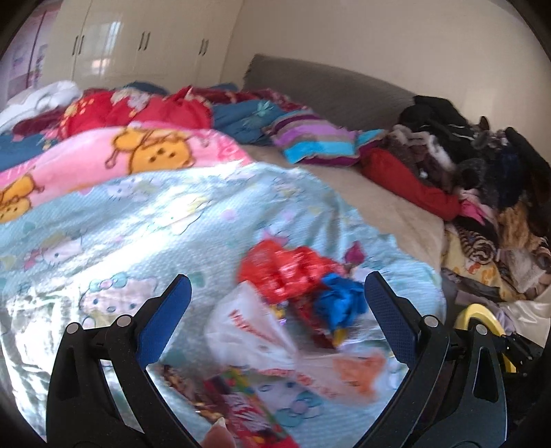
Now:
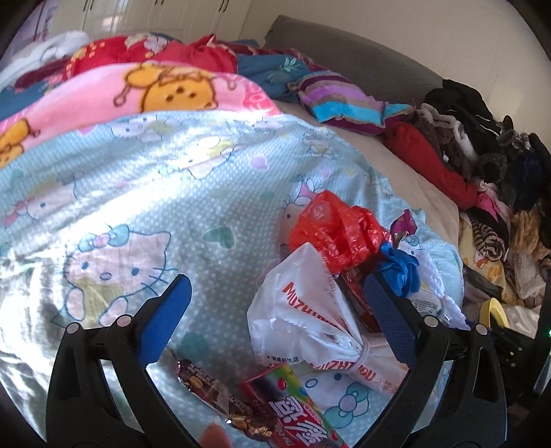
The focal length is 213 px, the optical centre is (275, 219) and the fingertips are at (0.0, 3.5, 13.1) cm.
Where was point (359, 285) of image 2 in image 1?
[307, 311]
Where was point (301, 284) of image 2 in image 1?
[244, 311]
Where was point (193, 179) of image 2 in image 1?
[174, 234]
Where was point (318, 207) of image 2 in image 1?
[256, 254]
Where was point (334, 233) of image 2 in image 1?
[274, 271]
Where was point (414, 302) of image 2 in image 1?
[363, 322]
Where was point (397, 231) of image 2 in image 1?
[349, 260]
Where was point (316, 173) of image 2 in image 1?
[279, 218]
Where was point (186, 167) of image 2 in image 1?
[168, 224]
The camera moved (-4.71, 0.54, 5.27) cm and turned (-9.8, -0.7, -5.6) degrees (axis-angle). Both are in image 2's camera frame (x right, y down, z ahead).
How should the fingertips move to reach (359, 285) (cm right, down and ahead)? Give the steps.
Match in image 1: (307, 311)
Lens distortion: too large to triangulate
Depth ≈ 17.7 cm
Right of the camera ≈ 7.7 cm
Down from the camera ≈ 6.1 cm
Offset = (right, down, depth) - fingertips = (7.7, 6.1, 17.7) - (0.0, 3.5, 13.1) = (7.7, 2.6, 4.6) cm
Is that point where the fingertips would close? no
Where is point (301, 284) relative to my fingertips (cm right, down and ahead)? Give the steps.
Match in image 1: (244, 311)
Lens distortion: too large to triangulate
Depth ≈ 12.6 cm
Right of the camera ≈ 1.6 cm
Down from the camera ≈ 4.0 cm
Offset = (right, down, depth) - fingertips = (1.6, 4.0, 12.6) - (0.0, 3.5, 13.1) = (1.6, 0.5, -0.5) cm
Is that point where the fingertips would close? yes
